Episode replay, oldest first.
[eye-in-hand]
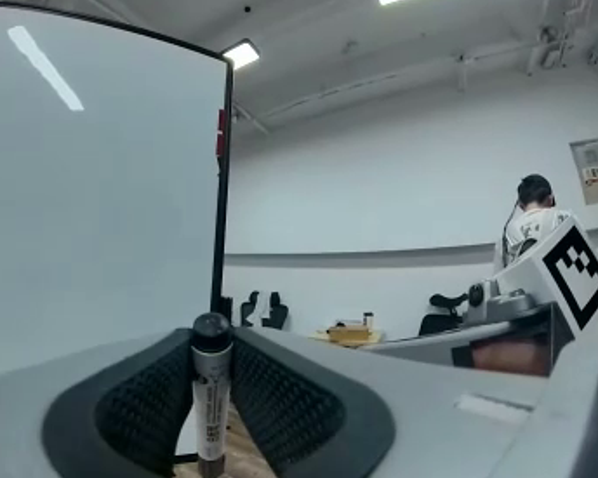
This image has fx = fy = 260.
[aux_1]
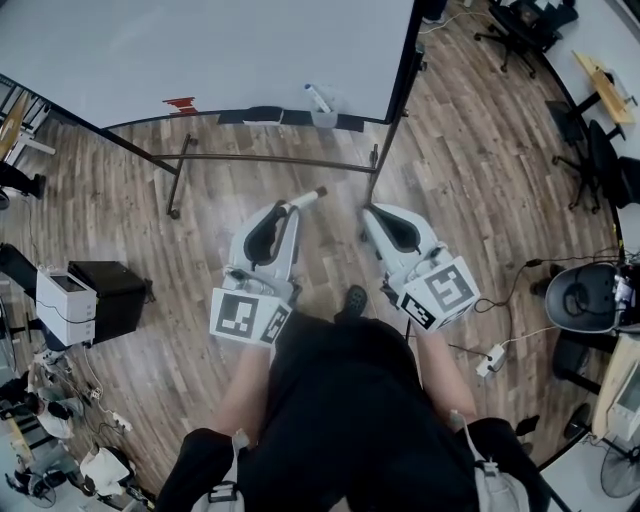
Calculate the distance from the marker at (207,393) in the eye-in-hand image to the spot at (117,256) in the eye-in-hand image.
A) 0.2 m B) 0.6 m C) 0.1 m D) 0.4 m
D) 0.4 m

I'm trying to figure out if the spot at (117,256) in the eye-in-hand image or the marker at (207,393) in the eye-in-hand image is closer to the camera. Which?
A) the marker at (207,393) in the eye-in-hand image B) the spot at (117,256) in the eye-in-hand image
A) the marker at (207,393) in the eye-in-hand image

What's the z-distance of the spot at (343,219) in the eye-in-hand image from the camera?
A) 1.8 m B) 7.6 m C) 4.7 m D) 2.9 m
D) 2.9 m

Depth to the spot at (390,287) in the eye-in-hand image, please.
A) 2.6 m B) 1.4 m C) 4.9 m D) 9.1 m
A) 2.6 m

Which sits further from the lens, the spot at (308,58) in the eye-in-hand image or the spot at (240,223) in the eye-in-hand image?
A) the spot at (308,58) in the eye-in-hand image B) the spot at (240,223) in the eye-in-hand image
B) the spot at (240,223) in the eye-in-hand image

